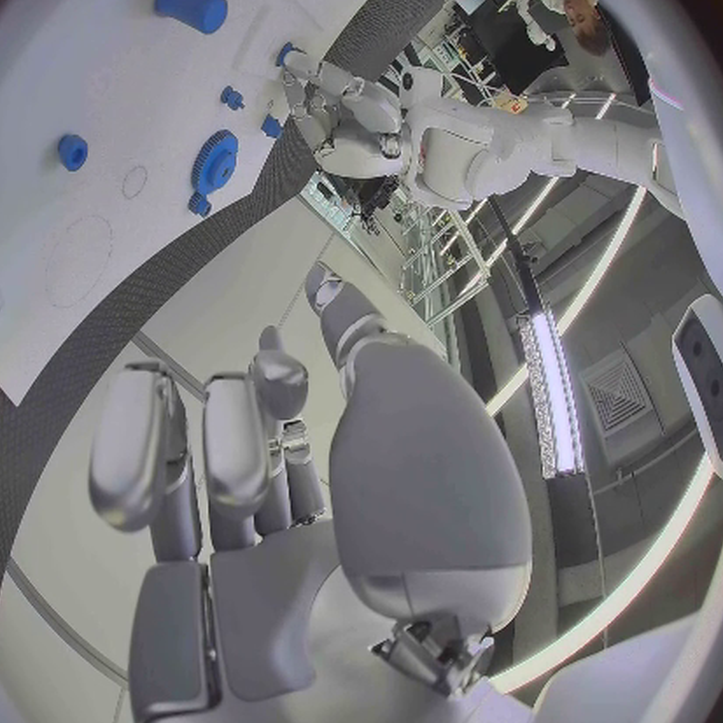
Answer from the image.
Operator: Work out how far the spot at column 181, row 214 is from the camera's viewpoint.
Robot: ~19.8cm
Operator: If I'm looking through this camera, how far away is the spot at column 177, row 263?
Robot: ~26.5cm
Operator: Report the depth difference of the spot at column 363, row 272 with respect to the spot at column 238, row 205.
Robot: ~103.0cm
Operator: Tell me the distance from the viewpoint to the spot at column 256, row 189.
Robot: ~37.5cm
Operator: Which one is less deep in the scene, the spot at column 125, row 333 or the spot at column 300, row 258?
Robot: The spot at column 125, row 333
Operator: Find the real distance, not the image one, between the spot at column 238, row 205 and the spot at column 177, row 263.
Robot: ~14.4cm
